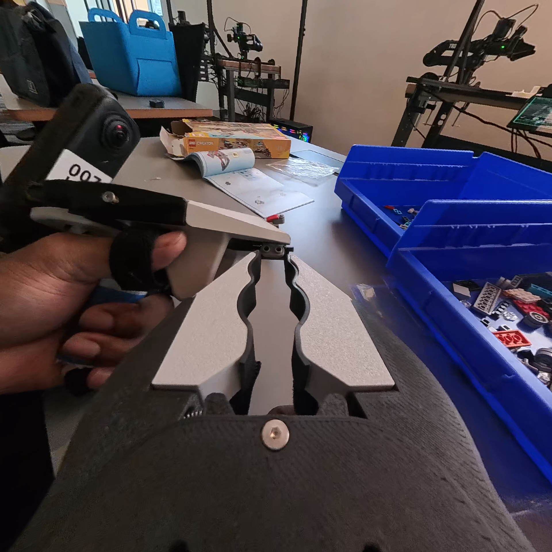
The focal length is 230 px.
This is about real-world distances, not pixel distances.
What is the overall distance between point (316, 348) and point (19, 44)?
4.348 feet

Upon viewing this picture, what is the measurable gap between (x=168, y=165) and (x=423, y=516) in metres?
0.60

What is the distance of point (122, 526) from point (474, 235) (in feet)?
1.10

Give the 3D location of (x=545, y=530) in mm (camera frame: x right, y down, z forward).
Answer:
(156, 147, 134)

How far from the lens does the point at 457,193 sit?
471mm

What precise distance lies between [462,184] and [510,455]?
1.560 feet

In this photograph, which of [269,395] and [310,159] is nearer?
[269,395]

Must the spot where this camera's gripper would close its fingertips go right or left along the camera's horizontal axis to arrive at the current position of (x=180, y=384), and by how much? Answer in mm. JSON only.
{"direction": "left", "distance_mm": 25}

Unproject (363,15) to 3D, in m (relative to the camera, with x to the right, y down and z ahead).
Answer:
(0.814, -2.413, 2.147)

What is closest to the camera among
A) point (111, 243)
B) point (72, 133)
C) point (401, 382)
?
point (401, 382)

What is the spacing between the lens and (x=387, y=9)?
2017 mm

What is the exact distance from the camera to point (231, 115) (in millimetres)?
2536

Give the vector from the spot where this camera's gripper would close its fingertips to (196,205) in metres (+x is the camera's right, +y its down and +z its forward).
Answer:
(-0.044, -0.026, -0.021)

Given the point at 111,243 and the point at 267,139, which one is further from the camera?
the point at 267,139

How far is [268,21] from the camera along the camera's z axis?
2.79 metres

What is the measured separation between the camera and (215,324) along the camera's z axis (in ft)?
0.27

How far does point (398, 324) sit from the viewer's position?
0.784 feet

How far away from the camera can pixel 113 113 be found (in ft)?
0.55

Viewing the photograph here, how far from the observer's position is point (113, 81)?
1.25 meters

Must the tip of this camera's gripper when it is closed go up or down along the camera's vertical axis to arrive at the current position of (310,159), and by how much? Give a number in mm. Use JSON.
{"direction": "up", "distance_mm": 307}

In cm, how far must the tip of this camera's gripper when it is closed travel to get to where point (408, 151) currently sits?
38.6

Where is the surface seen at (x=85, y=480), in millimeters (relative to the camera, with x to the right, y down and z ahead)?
(-38, 41, 46)

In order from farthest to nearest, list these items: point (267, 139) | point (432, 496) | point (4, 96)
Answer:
point (4, 96) > point (267, 139) > point (432, 496)

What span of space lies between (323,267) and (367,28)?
3.08m

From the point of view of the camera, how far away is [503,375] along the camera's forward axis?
0.505 feet

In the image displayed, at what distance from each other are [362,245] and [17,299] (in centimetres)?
34.7

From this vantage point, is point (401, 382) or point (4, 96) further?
point (4, 96)
